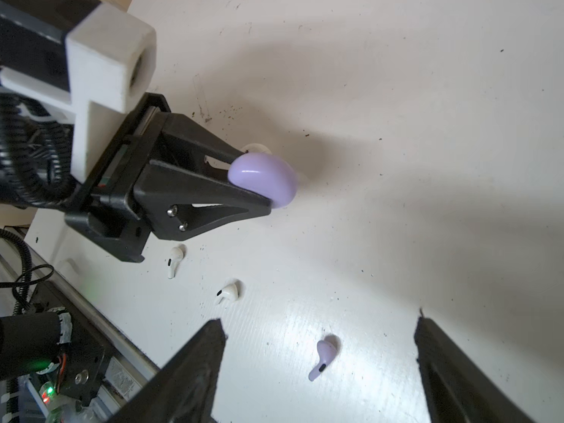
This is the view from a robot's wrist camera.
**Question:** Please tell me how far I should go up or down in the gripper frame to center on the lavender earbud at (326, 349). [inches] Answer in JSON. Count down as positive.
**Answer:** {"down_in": 4.2}

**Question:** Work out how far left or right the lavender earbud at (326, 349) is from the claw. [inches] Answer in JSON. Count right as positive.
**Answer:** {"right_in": 0.3}

